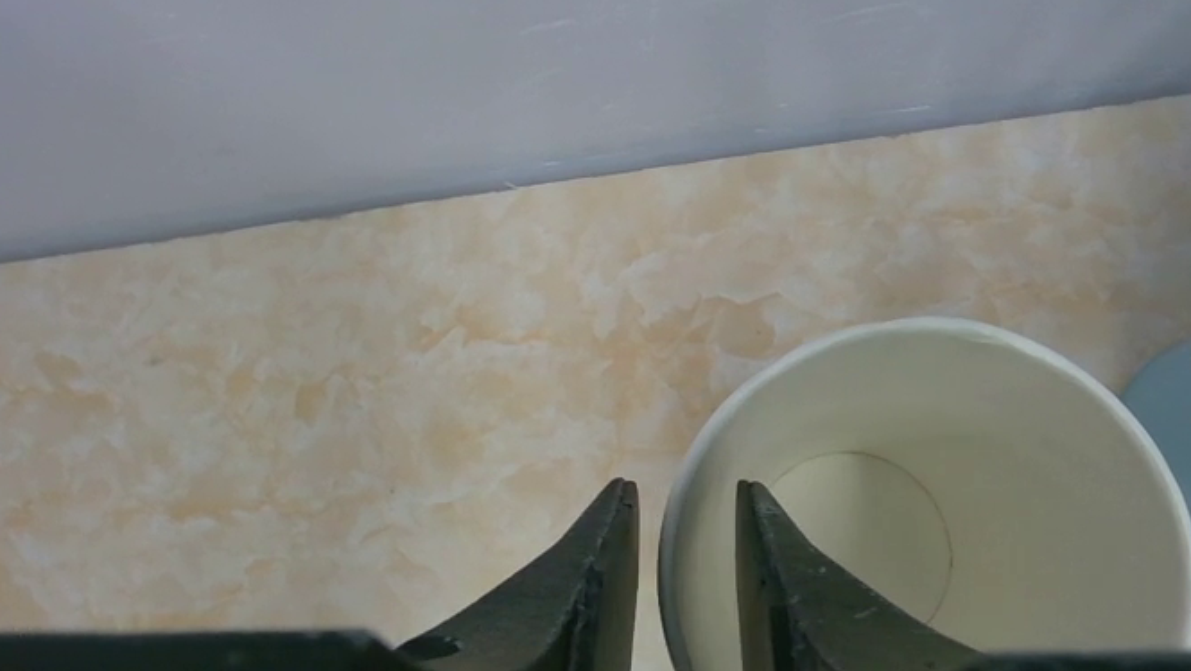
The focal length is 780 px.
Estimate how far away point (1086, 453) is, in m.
0.143
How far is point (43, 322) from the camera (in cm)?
38.2
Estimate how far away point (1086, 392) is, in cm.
13.4
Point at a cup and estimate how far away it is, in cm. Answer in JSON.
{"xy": [955, 460], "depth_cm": 18.0}
